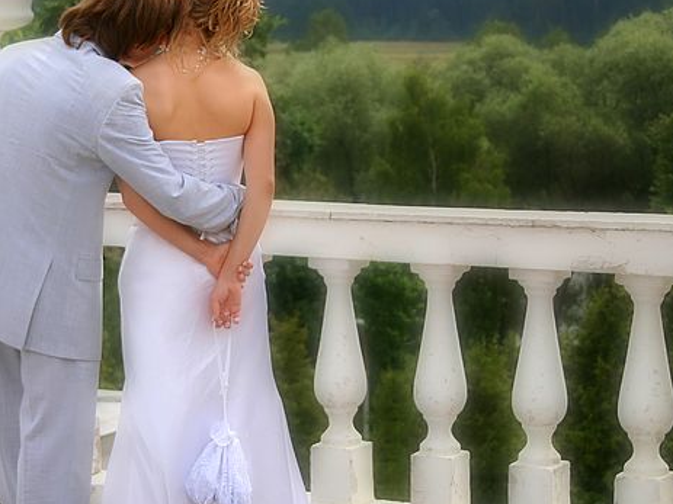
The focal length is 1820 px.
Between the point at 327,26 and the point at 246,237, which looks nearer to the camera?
the point at 246,237

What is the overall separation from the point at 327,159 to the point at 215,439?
52876 mm

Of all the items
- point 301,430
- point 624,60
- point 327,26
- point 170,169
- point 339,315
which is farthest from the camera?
point 327,26

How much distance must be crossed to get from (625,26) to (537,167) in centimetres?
511

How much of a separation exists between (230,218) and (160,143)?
0.78ft

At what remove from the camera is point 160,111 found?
4.11 m

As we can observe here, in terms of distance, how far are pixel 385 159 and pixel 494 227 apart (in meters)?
50.4

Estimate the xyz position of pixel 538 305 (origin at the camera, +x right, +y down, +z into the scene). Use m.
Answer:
(0.50, 0.13, 4.56)

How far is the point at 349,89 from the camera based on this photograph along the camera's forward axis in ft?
192

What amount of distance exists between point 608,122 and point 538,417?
48919 mm

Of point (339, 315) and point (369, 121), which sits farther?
point (369, 121)

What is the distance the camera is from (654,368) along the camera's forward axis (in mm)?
4472

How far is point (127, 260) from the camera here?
4267 millimetres

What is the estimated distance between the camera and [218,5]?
13.4 feet

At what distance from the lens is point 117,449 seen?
4.17 m

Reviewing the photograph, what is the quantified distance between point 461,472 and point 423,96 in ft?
165

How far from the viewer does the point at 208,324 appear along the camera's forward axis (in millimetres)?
4190

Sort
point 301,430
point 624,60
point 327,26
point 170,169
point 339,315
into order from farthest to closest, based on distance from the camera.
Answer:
point 327,26 → point 624,60 → point 301,430 → point 339,315 → point 170,169

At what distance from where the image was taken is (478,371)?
136ft

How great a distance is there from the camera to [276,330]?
141 feet

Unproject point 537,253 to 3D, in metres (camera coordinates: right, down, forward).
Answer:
(0.49, 0.00, 4.48)

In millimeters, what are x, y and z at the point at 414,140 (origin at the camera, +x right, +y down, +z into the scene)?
(2306, -3299, 54084)
